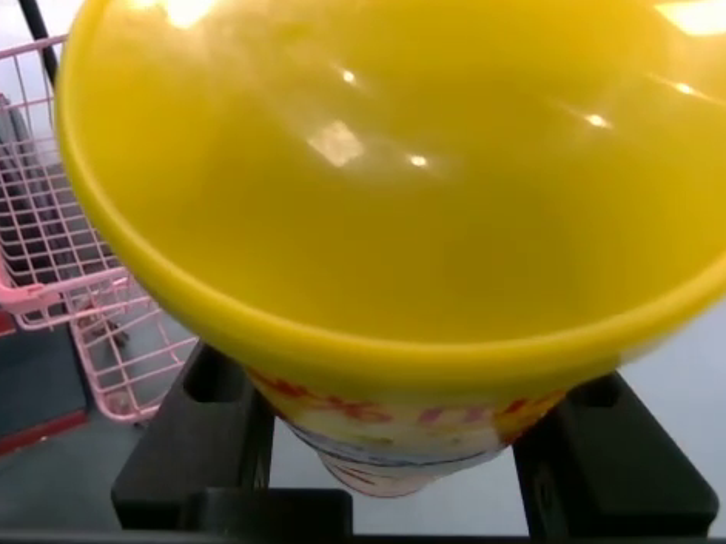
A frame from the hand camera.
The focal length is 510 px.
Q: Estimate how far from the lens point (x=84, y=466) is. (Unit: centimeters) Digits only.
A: 100.0
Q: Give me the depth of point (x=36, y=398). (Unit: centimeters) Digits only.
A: 92.9
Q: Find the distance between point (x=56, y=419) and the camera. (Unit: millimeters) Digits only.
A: 928
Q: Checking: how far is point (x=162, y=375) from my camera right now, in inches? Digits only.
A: 41.4
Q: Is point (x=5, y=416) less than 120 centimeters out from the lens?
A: yes
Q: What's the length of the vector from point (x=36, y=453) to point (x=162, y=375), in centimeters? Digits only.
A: 28.1
